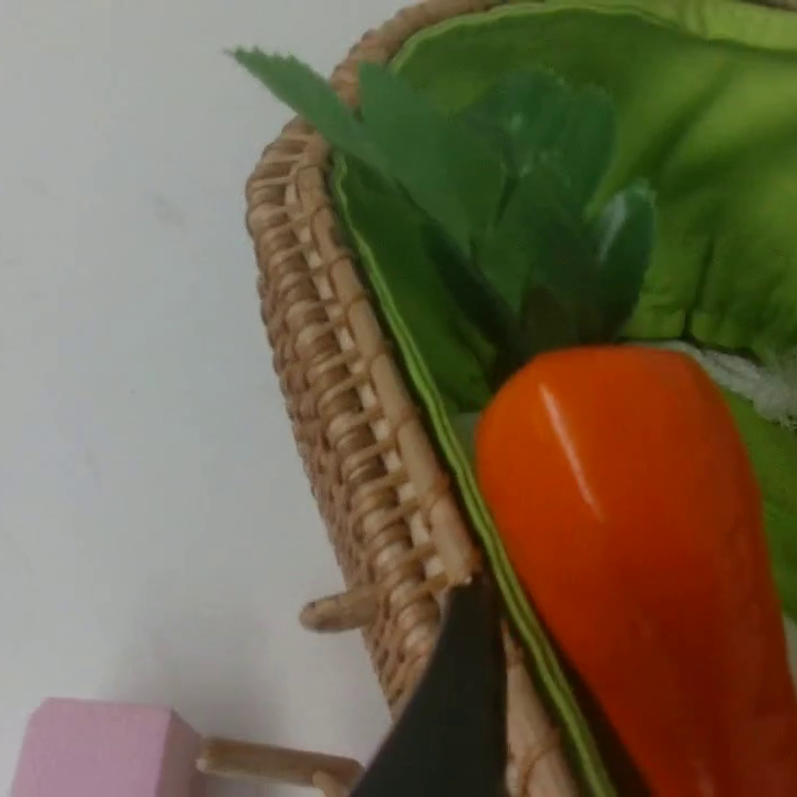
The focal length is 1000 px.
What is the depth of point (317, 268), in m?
0.190
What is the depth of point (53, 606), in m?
0.288
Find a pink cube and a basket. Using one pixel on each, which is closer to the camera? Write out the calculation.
Pink cube: at (103, 748), depth ≈ 23.5 cm
Basket: at (399, 535), depth ≈ 16.4 cm
Compare the depths: 16.4 < 23.5
Closer: basket
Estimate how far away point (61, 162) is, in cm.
37.5
